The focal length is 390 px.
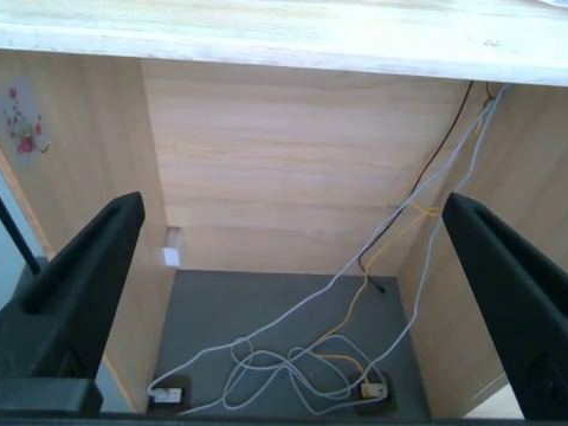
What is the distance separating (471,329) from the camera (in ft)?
3.093

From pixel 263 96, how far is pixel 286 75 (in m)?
0.069

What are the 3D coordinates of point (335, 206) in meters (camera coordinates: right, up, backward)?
(0.146, 0.015, -1.135)

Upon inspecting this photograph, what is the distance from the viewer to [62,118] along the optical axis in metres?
0.465

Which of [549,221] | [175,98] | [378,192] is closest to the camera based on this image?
[549,221]

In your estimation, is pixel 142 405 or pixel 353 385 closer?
pixel 142 405

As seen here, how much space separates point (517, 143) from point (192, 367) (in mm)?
971

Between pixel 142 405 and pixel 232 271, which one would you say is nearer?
pixel 142 405

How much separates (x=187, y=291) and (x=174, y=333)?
0.459 feet

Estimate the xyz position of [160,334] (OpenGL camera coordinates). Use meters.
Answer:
(-0.358, -0.354, -1.143)

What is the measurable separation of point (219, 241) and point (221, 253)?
0.057 metres

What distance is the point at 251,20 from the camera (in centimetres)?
30.8

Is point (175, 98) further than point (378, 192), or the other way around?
point (378, 192)

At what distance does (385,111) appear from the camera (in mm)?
922

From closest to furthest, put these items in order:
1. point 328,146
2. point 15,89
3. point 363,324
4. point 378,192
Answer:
point 15,89
point 328,146
point 378,192
point 363,324

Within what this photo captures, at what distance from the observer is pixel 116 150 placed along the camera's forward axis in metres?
0.678

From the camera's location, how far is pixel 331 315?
49.49 inches

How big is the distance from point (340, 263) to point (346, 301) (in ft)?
0.404

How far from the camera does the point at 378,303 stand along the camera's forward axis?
129.8cm

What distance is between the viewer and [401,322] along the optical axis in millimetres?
1267

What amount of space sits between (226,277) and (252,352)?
0.264 m

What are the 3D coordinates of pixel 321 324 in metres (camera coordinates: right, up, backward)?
(0.116, -0.348, -1.232)

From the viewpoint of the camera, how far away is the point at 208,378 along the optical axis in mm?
1102
